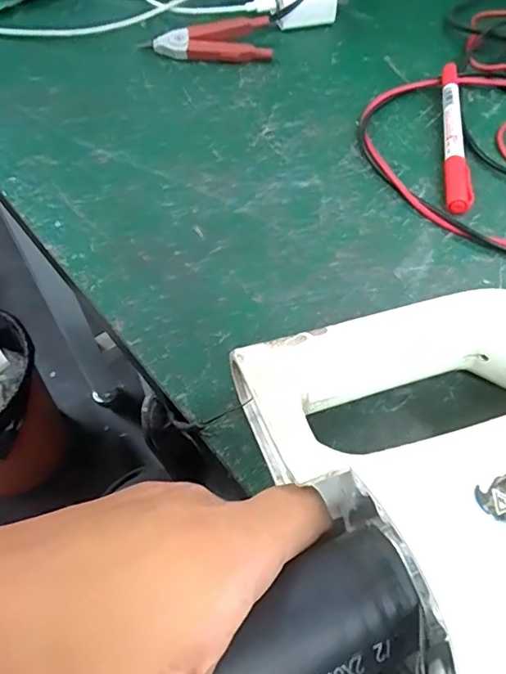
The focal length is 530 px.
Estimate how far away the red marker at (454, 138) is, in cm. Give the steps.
Opposite edges: (446, 64), (461, 215)
Actual size parallel to the image plane ≈ 9.7 cm
Apparent size = √((461 − 446)² + (215 − 64)²) = 152 px
Distance from the camera = focal length × actual size / apparent size = 530 × 9.7 / 152 = 33.8 cm
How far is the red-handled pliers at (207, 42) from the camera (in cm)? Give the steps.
Opposite edges: (158, 54), (269, 48)
Actual size parallel to the image plane ≈ 8.5 cm
Apparent size = √((269 − 158)² + (54 − 48)²) = 111 px
Distance from the camera = focal length × actual size / apparent size = 530 × 8.5 / 111 = 40.6 cm
